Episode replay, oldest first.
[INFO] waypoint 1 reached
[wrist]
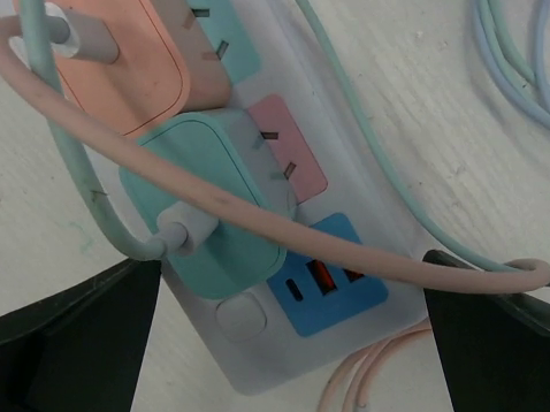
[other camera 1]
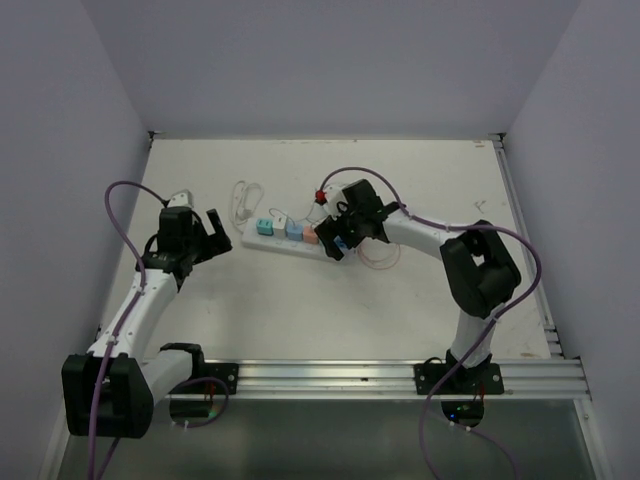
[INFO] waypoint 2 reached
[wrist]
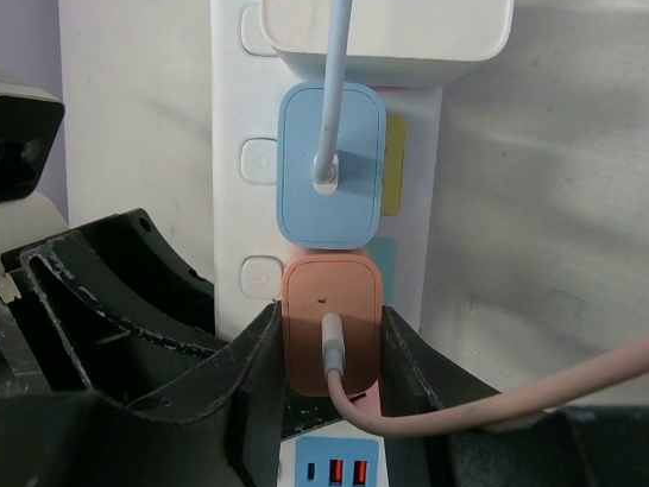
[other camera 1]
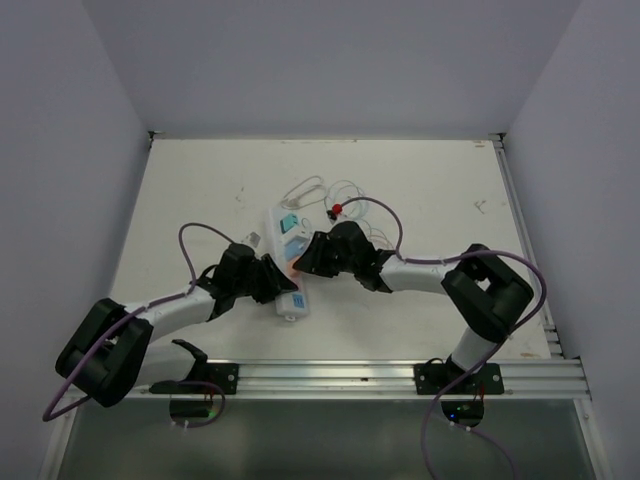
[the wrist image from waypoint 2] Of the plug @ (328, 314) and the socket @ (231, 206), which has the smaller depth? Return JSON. {"estimate": "plug"}
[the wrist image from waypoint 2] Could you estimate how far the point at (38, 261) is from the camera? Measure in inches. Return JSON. {"estimate_in": 6.0}
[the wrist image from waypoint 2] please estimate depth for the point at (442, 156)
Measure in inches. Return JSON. {"estimate_in": 7.2}
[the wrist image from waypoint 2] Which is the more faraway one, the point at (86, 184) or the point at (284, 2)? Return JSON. {"estimate": "point at (86, 184)"}
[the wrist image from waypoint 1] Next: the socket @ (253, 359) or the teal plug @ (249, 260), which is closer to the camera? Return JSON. {"estimate": "teal plug"}
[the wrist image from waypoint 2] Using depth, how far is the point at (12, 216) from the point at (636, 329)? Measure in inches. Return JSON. {"estimate_in": 8.6}
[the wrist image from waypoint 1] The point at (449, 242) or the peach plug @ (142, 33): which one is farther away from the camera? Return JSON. {"estimate": "point at (449, 242)"}
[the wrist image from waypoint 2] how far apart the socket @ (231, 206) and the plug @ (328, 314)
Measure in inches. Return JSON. {"estimate_in": 2.3}
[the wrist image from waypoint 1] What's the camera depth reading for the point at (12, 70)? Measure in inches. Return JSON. {"estimate_in": 2.6}
